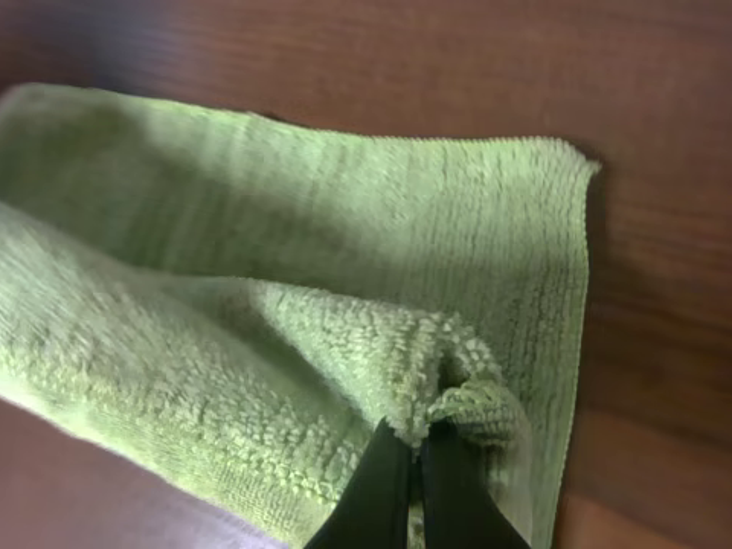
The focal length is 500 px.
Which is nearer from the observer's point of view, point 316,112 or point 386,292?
point 386,292

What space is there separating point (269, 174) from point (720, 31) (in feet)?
0.61

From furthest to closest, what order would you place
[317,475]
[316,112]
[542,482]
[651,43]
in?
[316,112] → [651,43] → [542,482] → [317,475]

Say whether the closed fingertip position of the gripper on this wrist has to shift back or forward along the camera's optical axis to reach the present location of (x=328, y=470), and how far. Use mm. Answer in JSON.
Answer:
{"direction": "forward", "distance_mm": 34}

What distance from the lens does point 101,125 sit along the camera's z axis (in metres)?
0.24

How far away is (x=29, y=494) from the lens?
211 mm

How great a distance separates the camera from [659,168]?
0.17 m

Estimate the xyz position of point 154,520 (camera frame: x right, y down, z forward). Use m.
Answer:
(-0.079, 0.093, 0.192)

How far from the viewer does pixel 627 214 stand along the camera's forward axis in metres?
0.17

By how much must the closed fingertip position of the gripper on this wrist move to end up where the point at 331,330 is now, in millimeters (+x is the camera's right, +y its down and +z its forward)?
(-16, -20, 34)

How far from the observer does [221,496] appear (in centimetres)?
14.9

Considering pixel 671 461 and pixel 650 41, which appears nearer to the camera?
pixel 671 461

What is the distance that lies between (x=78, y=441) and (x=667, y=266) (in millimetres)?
236

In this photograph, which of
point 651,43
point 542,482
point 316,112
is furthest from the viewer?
point 316,112

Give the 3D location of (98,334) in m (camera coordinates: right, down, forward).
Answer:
(-0.079, 0.018, 0.154)

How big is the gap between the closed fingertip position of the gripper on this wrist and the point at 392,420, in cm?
1.1

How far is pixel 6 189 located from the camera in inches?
9.64

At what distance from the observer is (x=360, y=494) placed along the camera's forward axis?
0.07m

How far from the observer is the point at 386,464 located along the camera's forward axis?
0.07m

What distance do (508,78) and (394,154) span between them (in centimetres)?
5.5

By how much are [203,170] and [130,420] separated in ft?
0.38

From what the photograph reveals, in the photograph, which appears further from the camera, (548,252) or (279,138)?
(279,138)

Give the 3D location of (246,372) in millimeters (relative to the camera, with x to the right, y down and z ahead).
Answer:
(-34, 28, 144)

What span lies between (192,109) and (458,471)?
214 millimetres

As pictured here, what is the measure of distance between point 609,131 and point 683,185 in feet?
0.11

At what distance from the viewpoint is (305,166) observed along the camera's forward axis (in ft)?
0.68

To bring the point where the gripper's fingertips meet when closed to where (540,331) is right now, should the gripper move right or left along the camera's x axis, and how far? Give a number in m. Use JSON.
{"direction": "right", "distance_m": 0.052}
